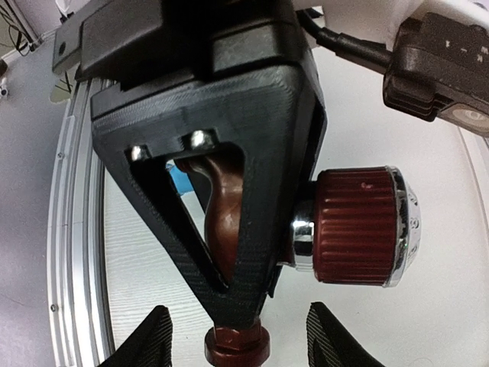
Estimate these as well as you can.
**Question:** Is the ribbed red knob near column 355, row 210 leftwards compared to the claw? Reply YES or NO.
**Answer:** NO

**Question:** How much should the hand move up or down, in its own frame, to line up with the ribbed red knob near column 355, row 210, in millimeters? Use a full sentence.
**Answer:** In the gripper frame, the ribbed red knob near column 355, row 210's up/down displacement from the approach line is 53 millimetres up.

